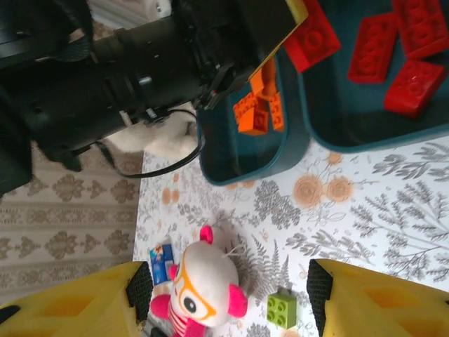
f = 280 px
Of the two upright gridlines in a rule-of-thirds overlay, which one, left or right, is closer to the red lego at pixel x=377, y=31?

Right

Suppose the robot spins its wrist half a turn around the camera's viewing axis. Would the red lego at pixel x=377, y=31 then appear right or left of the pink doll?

Left

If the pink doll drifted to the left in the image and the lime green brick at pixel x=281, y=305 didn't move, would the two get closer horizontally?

No

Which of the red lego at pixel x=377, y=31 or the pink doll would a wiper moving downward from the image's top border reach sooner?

The red lego

